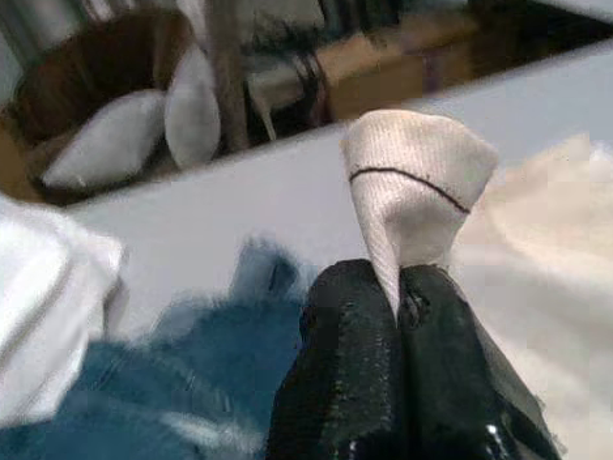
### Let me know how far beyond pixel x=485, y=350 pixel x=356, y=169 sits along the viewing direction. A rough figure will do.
0.03 metres.

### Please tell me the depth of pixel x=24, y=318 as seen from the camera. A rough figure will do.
0.44 metres.

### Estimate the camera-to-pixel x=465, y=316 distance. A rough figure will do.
0.07 metres.

